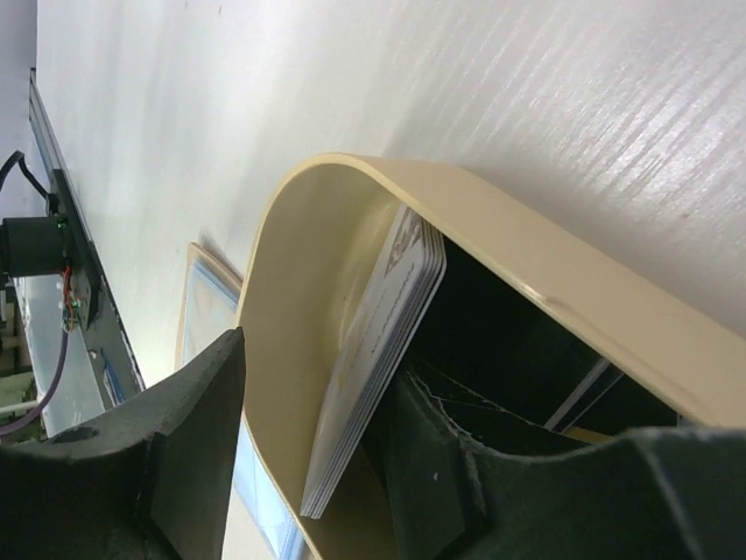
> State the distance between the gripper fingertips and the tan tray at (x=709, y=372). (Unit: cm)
9.8 cm
